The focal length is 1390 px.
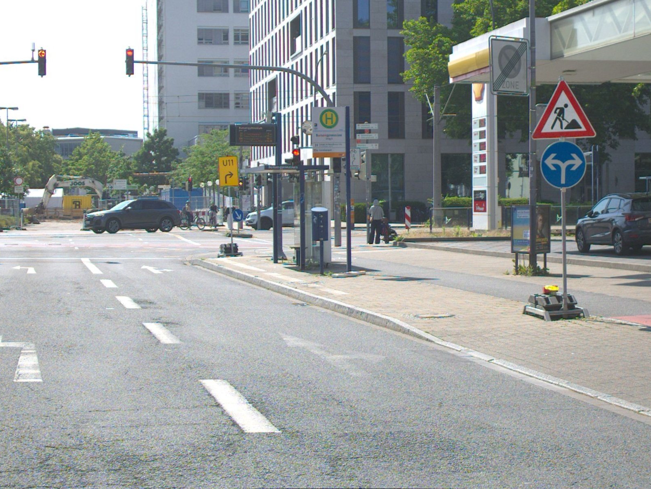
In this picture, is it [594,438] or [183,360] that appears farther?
[183,360]

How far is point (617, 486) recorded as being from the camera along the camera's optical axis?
788 cm

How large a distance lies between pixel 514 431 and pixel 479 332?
23.4 ft

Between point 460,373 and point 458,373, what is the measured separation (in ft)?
0.09

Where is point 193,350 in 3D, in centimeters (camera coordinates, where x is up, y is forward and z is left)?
(-114, 1512, 143)

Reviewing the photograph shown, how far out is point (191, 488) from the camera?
25.6 feet

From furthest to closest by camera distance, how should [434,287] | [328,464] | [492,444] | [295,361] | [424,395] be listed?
[434,287]
[295,361]
[424,395]
[492,444]
[328,464]

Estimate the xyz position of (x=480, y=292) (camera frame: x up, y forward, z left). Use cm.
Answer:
(-79, 2292, -256)

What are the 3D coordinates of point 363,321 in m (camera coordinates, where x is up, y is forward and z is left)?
(-1.08, 19.58, -0.54)

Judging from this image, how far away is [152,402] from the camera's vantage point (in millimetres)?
11127

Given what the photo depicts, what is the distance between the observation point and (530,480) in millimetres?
8058

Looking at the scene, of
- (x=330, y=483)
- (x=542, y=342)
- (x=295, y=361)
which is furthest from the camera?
(x=542, y=342)

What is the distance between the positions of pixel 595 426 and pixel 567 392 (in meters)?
1.87

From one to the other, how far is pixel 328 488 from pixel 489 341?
8722 millimetres

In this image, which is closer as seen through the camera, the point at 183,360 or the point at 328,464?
the point at 328,464

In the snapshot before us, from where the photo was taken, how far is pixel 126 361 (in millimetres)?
14063

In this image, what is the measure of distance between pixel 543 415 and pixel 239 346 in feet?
18.7

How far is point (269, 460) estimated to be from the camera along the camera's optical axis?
28.3 ft

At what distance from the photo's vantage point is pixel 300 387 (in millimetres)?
12185

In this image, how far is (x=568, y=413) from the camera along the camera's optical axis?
35.7ft

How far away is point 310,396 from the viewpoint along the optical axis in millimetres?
11599

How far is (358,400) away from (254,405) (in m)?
0.93

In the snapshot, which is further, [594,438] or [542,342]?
[542,342]
